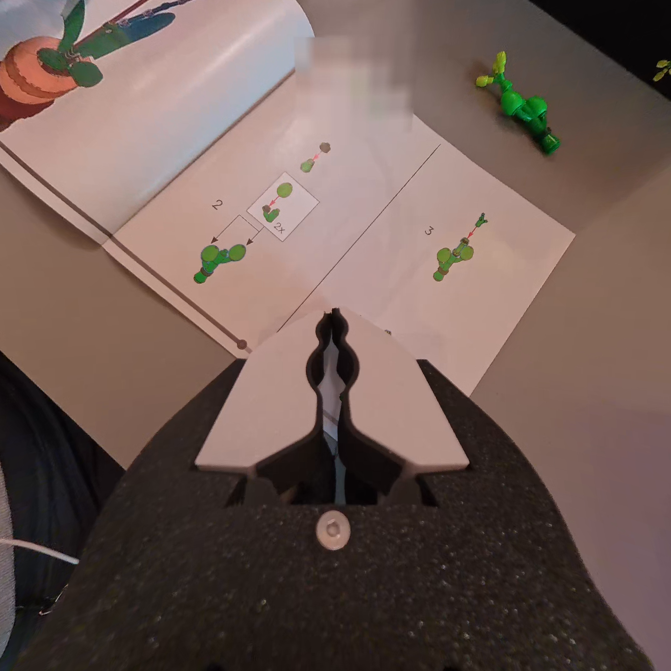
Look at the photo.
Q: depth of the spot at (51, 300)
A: 13.9 centimeters
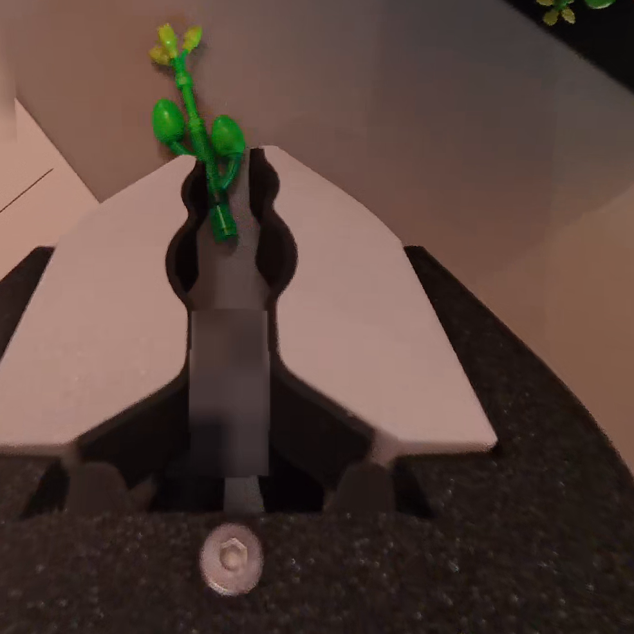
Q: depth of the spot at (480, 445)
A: 7.2 centimeters
